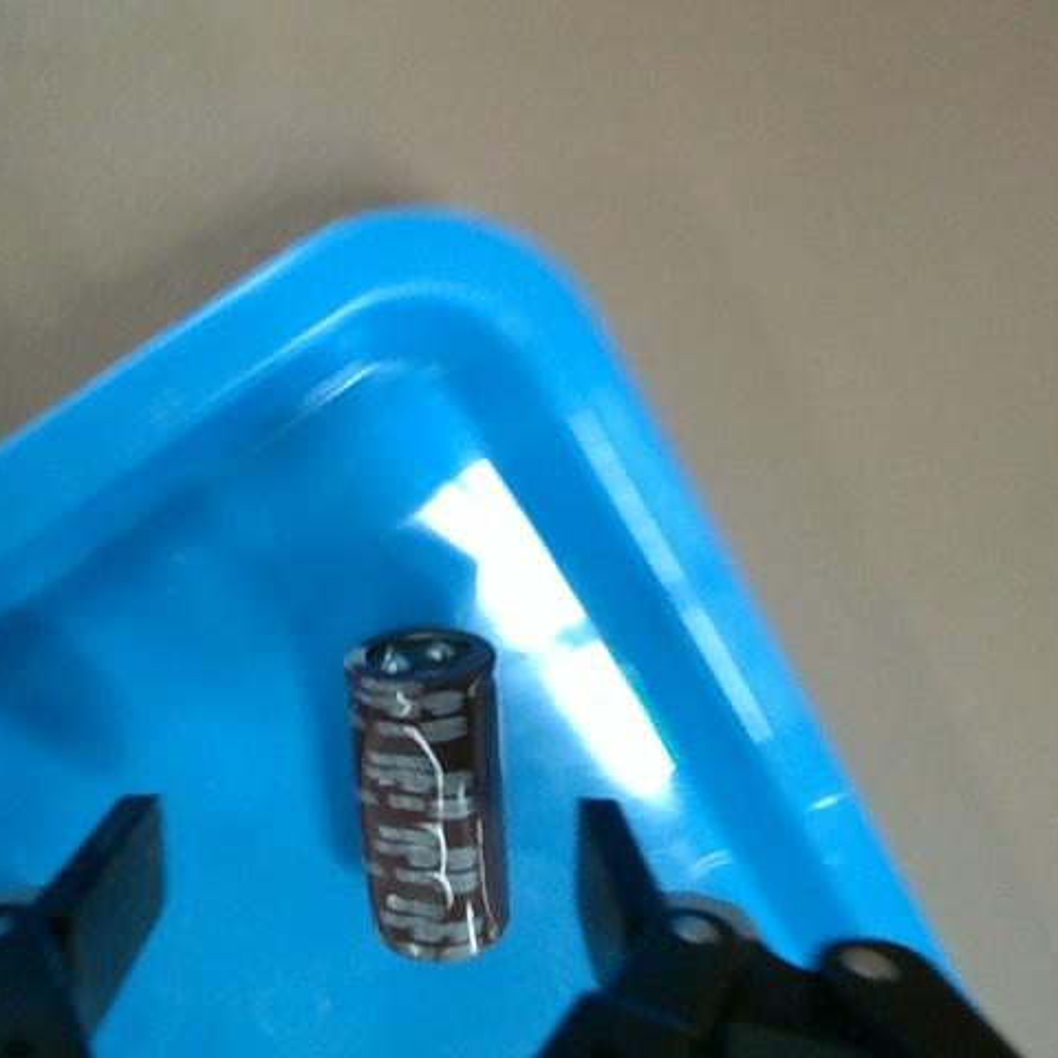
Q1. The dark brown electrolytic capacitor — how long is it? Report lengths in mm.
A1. The physical length of the dark brown electrolytic capacitor comes to roughly 63 millimetres.

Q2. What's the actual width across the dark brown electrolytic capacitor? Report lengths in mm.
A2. The width across the dark brown electrolytic capacitor works out to 26 millimetres.

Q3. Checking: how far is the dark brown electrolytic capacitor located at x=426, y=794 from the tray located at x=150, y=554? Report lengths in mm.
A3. Measured in 3D, the distance from the dark brown electrolytic capacitor to the tray is 68 millimetres.

